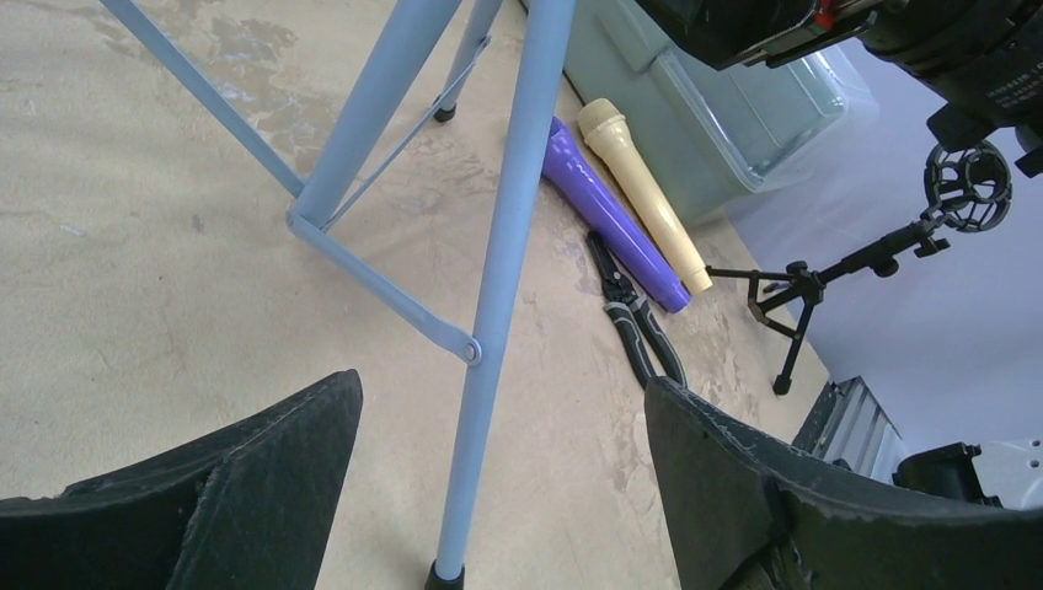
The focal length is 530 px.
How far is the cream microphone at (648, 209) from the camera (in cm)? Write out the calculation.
Physical span ~ 23.0 cm
Edges: (590, 104), (695, 294)
Span in pixels = sqrt((695 - 590)**2 + (294 - 104)**2) = 217 px
Depth = focal length * physical span / span in pixels = 530 * 23.0 / 217 = 56.2 cm
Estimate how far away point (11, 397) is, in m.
0.21
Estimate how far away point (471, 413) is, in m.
0.21
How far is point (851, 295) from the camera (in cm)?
71.3
